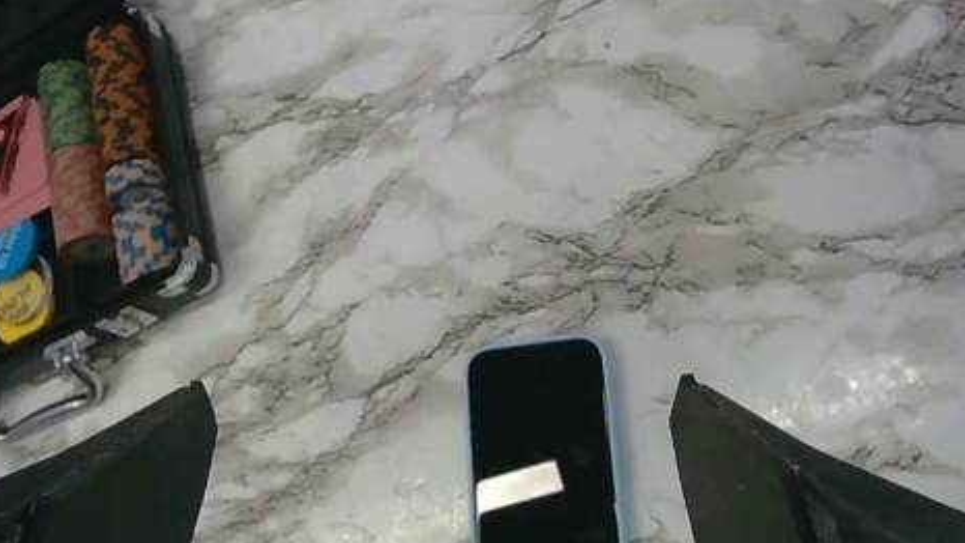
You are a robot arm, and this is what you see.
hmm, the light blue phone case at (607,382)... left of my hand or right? Right.
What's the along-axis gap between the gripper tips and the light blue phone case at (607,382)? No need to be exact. 14 cm.
